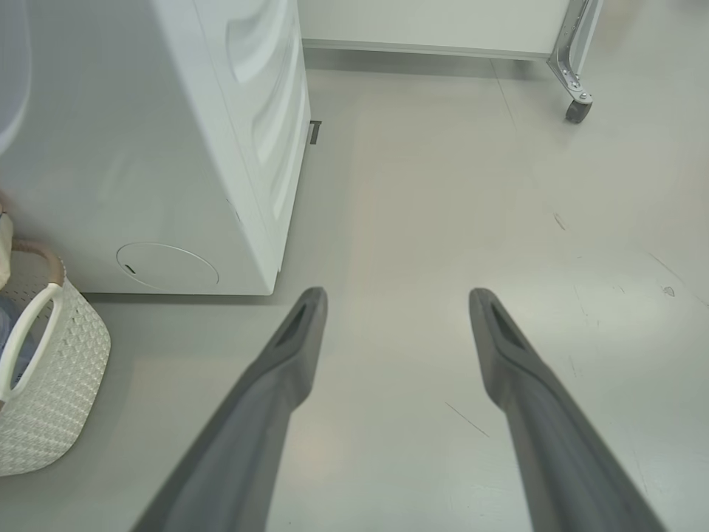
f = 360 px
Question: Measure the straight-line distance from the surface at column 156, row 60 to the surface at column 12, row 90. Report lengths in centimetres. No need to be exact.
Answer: 13 cm

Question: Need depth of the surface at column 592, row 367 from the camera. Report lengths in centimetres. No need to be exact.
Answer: 44 cm

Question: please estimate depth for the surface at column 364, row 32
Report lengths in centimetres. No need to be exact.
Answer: 81 cm

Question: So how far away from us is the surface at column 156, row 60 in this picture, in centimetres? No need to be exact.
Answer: 26 cm

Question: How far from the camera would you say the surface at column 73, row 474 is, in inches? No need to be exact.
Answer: 15 in

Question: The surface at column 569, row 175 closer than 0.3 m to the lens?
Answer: Nope

